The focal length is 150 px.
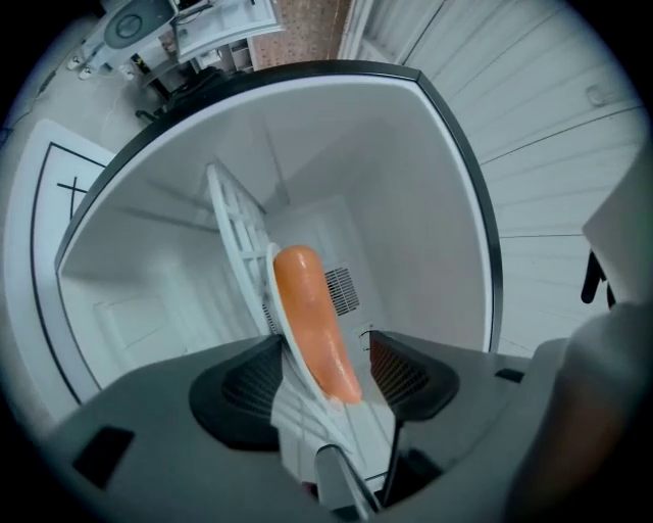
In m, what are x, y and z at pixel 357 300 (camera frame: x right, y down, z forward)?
(0.055, 0.074, 0.274)

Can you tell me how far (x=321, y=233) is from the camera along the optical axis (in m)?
0.257

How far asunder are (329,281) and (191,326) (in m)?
0.270

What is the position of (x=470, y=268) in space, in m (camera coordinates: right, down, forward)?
(0.103, 0.006, 0.087)

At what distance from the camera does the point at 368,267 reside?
0.865ft

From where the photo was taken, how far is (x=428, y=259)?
0.128m

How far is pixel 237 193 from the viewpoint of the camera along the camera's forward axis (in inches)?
5.01

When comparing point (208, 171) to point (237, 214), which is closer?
point (208, 171)

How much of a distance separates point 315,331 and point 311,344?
0.012 meters

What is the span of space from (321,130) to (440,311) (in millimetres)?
197

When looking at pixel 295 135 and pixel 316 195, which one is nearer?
pixel 295 135

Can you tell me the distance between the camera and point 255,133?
85mm

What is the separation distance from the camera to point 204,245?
0.714 ft

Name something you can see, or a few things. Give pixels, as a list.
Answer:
- plate (285,326)

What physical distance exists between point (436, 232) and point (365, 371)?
11.36 inches

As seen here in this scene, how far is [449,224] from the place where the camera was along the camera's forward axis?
0.093 metres

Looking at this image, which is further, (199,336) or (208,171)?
(199,336)

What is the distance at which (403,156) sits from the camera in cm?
10.4
